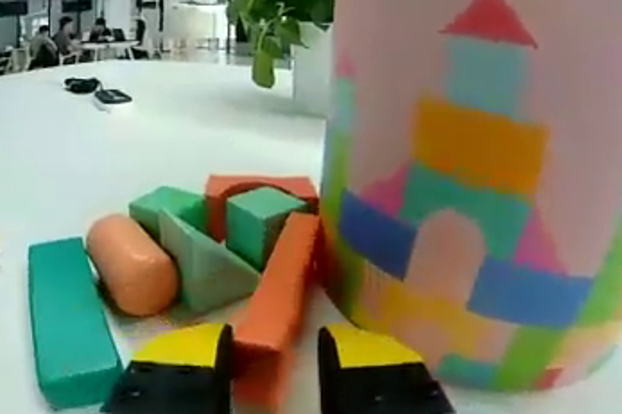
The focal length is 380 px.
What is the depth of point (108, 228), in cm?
15.3
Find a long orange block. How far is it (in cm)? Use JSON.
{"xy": [269, 328], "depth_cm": 10.1}
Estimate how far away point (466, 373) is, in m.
0.101
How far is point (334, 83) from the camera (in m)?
0.151
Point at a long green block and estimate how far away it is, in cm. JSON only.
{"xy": [77, 361], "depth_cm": 9.6}
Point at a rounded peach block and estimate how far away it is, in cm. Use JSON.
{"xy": [137, 271], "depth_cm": 13.0}
